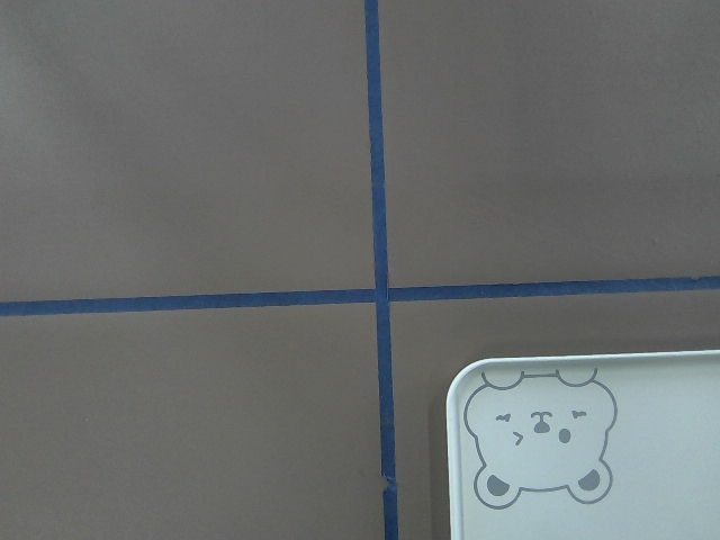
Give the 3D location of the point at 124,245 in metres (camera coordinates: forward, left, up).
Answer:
(0.376, 0.170, 0.020)

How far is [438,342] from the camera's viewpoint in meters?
0.382

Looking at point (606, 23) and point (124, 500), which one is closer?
point (124, 500)

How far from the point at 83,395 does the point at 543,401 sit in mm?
330

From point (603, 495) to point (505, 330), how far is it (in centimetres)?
13.9

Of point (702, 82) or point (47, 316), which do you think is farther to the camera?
point (702, 82)

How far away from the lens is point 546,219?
389 mm

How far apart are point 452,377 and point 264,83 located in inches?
10.03

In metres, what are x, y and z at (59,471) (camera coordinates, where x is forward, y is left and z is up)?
(0.368, 0.213, -0.140)

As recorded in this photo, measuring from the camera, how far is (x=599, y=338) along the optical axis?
1.269 ft

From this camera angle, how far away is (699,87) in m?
0.397

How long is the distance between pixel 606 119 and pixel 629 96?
0.084 ft

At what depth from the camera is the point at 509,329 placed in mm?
384

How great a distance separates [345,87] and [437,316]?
0.596 ft

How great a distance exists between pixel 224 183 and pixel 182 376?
0.464 ft

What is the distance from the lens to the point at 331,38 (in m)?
0.386

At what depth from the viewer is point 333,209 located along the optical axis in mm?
382

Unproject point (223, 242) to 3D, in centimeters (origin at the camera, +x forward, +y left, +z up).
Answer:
(37.8, 9.9, 2.2)

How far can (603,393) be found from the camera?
383 mm

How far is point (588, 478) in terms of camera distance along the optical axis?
38.0 centimetres
